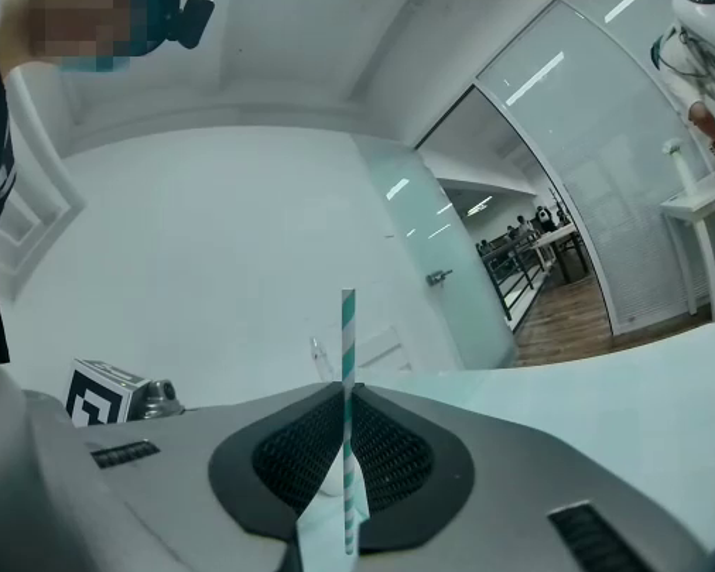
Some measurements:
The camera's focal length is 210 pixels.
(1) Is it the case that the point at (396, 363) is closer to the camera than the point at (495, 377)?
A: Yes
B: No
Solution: B
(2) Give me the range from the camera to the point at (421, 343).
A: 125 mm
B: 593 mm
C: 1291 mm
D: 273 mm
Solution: C
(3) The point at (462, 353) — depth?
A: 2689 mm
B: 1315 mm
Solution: B
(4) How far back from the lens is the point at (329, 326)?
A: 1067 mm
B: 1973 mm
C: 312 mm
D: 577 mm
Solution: A
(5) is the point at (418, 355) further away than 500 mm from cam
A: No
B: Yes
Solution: B
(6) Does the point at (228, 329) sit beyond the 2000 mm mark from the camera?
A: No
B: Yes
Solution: A
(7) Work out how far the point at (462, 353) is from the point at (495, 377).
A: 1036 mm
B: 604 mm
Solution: A
